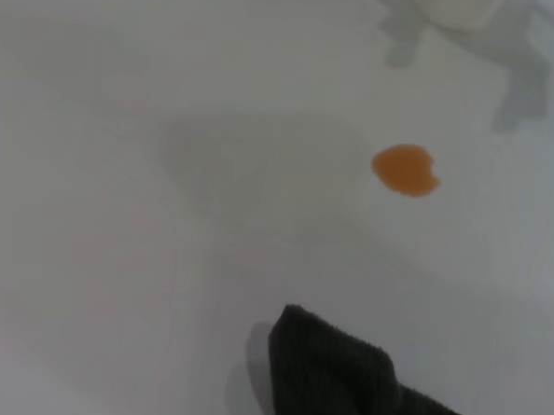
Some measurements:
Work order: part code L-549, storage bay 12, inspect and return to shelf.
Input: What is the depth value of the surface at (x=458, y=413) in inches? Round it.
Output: 9 inches
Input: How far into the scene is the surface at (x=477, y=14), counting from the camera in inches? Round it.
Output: 14 inches
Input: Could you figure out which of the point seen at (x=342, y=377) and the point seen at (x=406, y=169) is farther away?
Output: the point seen at (x=406, y=169)
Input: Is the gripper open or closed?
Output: It can't be told from this photo, because no gripper jaws can be clearly made out.
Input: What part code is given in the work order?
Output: L-549
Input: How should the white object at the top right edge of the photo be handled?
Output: Move the camera to see all of it first, then grip it gently in case it is fragile or holds something.
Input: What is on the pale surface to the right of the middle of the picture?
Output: It is a small, rounded orange patch or piece with a notch in its edge.
